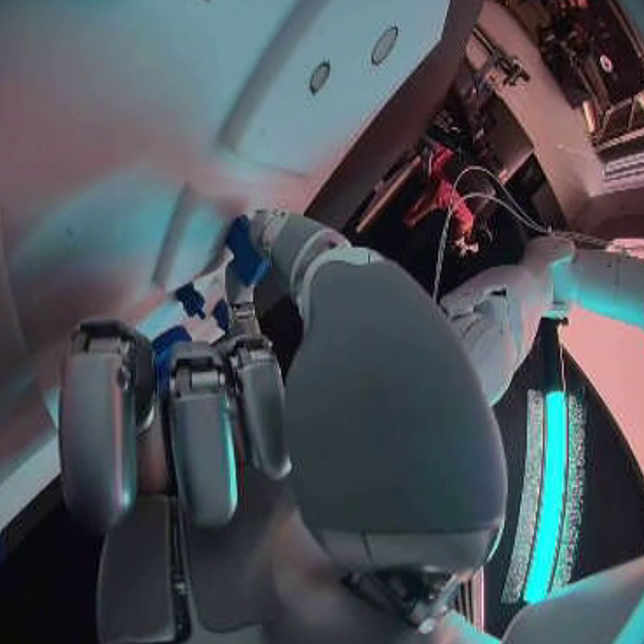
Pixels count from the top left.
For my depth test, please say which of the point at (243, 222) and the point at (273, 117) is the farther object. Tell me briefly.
The point at (243, 222) is the more distant one.
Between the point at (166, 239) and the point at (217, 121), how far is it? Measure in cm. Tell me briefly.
Just about 4.7 centimeters.
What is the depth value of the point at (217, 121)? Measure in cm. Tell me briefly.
Maybe 6.9 centimeters.
